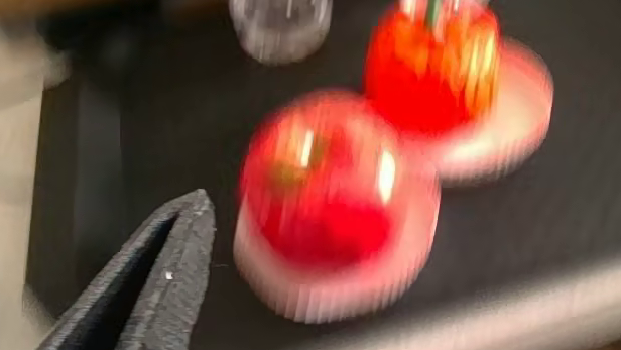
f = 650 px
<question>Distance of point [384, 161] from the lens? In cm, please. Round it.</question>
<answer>28 cm</answer>
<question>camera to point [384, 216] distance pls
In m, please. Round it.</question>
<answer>0.28 m</answer>
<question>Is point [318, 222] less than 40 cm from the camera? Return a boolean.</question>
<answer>true</answer>
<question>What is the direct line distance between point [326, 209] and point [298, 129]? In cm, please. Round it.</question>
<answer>4 cm</answer>
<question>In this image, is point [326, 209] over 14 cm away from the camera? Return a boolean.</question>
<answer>true</answer>
